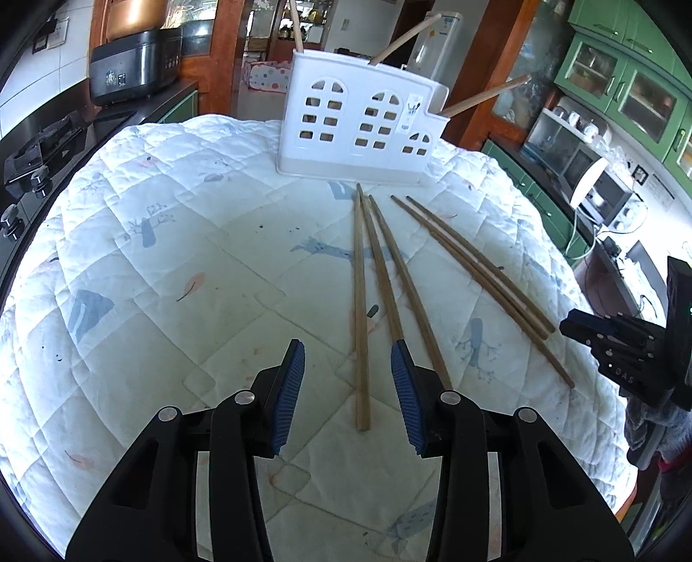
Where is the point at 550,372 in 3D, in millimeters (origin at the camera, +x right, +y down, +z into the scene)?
(203, 94, 200)

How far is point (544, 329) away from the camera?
0.773 feet

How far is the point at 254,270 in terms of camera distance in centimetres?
19.4

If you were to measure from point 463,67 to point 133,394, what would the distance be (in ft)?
5.461

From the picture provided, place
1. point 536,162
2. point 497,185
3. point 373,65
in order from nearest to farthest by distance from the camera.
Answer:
point 373,65 < point 497,185 < point 536,162

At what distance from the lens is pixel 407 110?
0.796ft

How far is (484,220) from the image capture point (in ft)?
1.115

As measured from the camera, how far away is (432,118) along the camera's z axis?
258mm

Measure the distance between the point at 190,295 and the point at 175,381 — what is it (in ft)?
0.209

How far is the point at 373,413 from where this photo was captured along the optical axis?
0.149 m

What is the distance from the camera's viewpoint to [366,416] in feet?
0.482

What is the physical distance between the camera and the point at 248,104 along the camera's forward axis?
2458mm

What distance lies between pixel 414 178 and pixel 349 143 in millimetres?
110

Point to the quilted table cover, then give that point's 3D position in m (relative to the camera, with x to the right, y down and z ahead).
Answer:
[143, 277], at (-0.159, -0.002, 0.162)

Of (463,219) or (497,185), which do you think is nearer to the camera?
(463,219)

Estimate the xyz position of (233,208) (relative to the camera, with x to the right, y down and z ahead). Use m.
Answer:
(-0.109, -0.068, 0.231)

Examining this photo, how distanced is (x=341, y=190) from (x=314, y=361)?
0.197m

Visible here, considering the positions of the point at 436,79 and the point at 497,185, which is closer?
the point at 497,185
